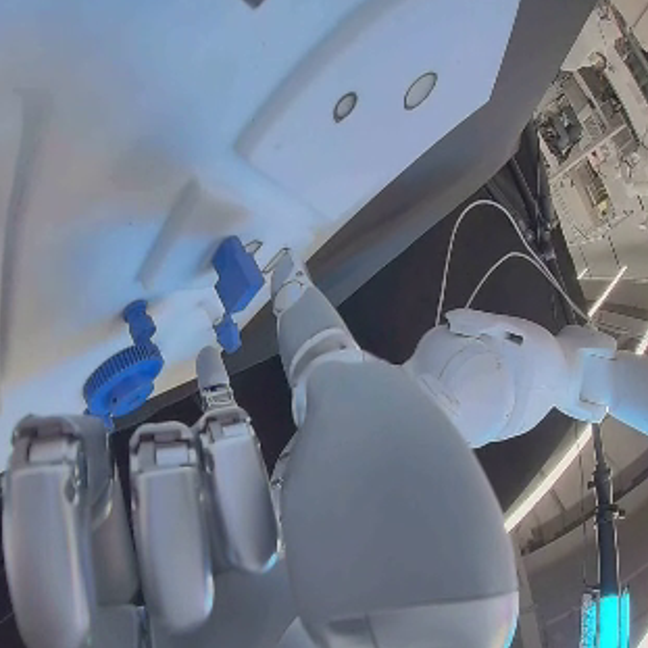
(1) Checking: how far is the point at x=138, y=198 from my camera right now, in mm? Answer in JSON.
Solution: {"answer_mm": 86}
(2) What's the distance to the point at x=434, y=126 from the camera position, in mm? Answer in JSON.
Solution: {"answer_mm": 185}
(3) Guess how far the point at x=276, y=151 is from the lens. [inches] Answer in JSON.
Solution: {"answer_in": 4.4}
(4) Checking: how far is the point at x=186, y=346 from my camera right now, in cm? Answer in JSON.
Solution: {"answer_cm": 23.8}
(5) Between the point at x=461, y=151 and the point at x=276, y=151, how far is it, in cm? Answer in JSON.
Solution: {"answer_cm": 25.6}
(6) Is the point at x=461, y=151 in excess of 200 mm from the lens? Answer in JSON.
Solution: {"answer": true}
